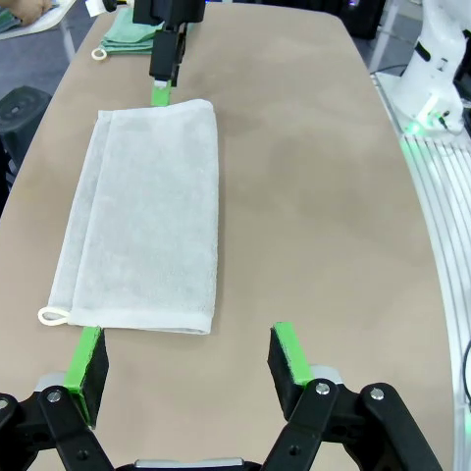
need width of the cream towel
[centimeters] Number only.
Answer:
19.1
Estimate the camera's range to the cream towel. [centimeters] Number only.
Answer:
43.0
